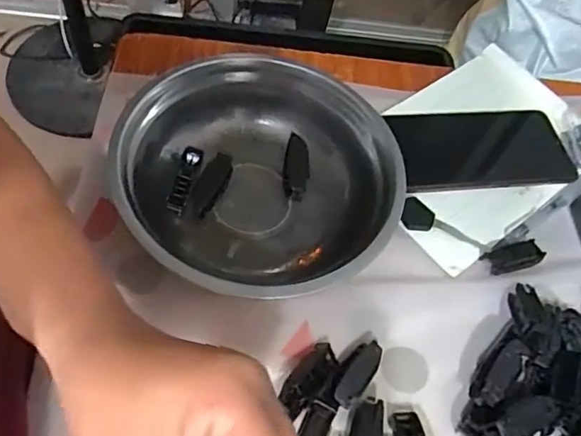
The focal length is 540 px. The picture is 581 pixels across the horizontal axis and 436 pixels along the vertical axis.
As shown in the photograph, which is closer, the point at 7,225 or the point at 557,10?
the point at 7,225

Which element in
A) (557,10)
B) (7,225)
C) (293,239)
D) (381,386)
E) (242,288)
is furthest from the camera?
(557,10)

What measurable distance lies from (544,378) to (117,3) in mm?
1235

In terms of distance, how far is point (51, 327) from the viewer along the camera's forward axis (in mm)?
221

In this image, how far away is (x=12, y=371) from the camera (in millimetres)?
327

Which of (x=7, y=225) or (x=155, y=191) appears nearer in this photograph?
(x=7, y=225)

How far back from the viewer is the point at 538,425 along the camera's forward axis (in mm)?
354

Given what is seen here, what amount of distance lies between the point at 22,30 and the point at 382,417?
1206 mm

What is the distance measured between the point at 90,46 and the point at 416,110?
91.1 cm

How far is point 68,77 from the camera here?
115.3 centimetres

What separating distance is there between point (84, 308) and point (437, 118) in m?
0.363

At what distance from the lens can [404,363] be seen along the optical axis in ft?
1.266

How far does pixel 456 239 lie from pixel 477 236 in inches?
0.73

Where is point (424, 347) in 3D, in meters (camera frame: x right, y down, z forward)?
(0.093, 0.090, 0.392)

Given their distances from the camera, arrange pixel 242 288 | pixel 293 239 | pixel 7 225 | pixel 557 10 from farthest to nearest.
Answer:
pixel 557 10 > pixel 293 239 > pixel 242 288 > pixel 7 225

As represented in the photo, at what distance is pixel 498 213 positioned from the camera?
0.449 metres

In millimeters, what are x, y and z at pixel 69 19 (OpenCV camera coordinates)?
(-495, -444, 1153)

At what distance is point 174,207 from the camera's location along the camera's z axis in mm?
405

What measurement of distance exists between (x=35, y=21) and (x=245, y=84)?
99.9 centimetres

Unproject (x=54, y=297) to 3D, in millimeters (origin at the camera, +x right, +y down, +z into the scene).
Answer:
(-100, 33, 226)

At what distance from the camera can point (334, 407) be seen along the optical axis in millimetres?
353

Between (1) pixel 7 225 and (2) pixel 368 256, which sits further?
(2) pixel 368 256

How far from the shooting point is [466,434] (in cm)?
36.5
